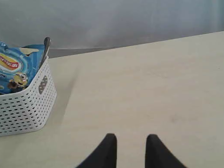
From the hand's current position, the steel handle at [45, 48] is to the left.
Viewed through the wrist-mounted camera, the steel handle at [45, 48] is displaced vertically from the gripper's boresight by 9 mm up.
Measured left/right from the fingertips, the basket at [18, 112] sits 181 mm left.
